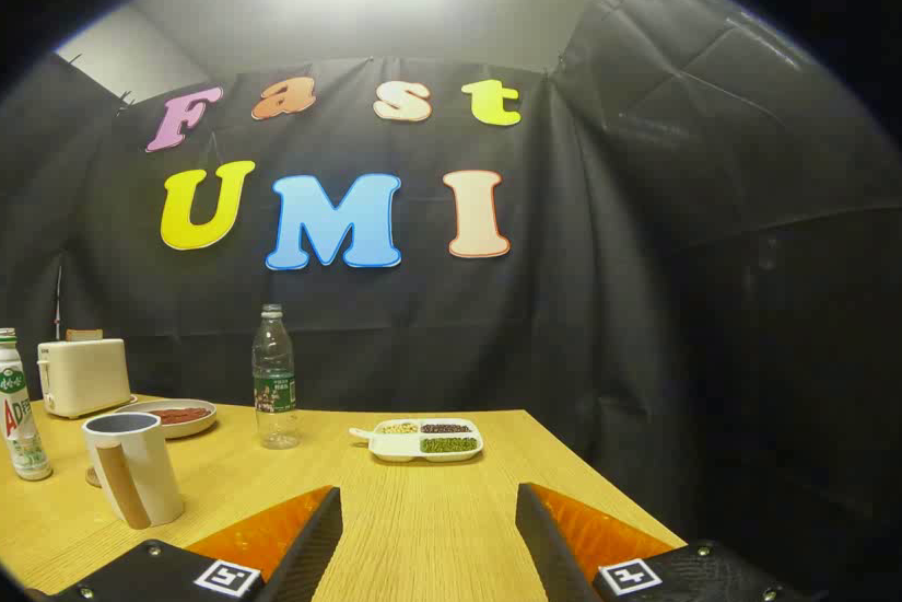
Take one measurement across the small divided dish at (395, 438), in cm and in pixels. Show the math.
Real size ~ 15.2 cm
Opposite edges: (366, 440), (482, 440)
Size in the image = 482 - 366 = 116 px
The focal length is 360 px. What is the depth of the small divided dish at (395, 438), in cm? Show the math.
Distance = focal length * real size / size in the image = 360 * 15.2 / 116 = 47.2 cm
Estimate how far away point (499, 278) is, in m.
0.929
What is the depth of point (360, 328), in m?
0.884
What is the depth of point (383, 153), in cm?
88.4
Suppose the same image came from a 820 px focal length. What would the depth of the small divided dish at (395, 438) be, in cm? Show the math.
Distance = focal length * real size / size in the image = 820 * 15.2 / 116 = 107.4 cm
